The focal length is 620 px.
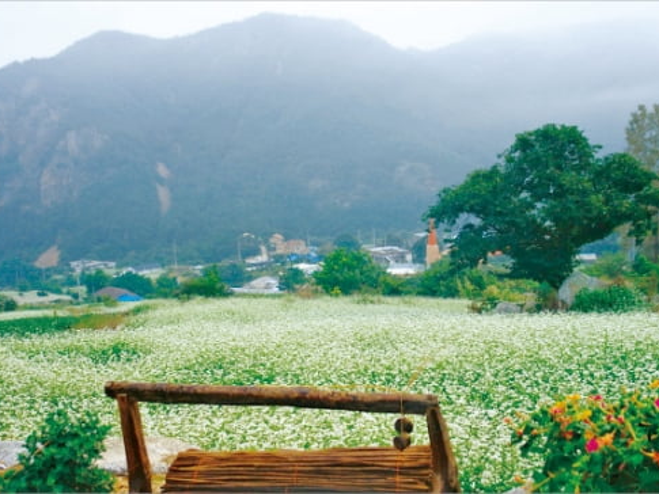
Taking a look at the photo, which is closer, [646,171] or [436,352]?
[436,352]

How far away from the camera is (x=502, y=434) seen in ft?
24.0

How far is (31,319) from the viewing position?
76.1ft

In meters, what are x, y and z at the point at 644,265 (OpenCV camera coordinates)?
(15.09, 0.88, 29.60)

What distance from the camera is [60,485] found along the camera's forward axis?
3.96 metres

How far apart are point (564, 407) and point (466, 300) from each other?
82.4ft

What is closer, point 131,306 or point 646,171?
point 646,171

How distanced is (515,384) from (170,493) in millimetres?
7063

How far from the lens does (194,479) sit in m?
3.90

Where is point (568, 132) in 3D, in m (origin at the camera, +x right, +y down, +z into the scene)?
(8.56, -4.11, 22.18)

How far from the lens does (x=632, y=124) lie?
4038cm

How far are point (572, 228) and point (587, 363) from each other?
11959mm

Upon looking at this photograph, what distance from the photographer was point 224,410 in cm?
926

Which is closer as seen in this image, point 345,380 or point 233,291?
point 345,380

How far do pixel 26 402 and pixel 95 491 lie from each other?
7122mm

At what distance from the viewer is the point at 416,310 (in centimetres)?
2233

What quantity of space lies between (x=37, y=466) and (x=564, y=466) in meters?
3.20

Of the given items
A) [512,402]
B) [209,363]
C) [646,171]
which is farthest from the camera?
[646,171]

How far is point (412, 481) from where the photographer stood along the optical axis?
364cm

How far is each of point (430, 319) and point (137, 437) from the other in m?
14.1

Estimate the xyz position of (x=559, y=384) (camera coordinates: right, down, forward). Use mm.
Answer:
(3552, 2134, 9583)

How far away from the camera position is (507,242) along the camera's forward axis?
73.1 ft

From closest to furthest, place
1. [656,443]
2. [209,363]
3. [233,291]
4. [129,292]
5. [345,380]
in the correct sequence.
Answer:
[656,443]
[345,380]
[209,363]
[233,291]
[129,292]
